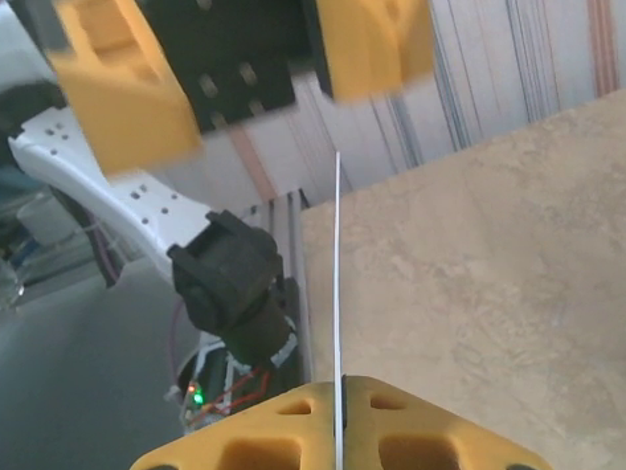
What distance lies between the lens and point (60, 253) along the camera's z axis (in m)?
0.945

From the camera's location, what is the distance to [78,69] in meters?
0.122

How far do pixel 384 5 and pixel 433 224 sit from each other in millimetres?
474

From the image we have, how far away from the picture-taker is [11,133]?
46.6 centimetres

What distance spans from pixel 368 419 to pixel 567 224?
1.629 feet

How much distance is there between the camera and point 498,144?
0.673 m

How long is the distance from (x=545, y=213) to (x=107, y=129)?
498 millimetres

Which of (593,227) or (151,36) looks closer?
(151,36)

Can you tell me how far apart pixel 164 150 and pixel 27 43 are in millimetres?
289

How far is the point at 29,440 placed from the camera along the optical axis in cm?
57.2

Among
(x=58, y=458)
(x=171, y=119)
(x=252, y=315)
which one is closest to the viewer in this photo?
(x=171, y=119)

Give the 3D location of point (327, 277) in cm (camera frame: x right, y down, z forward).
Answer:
(1.7, 4.8, 59.4)

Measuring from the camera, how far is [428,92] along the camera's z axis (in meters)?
0.720

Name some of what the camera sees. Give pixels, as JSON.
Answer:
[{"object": "card", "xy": [338, 326]}]

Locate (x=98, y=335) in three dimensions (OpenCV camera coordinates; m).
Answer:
(-0.273, 0.128, 0.683)

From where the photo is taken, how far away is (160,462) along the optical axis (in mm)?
67

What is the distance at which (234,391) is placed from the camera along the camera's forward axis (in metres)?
0.492

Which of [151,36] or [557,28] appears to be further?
[557,28]
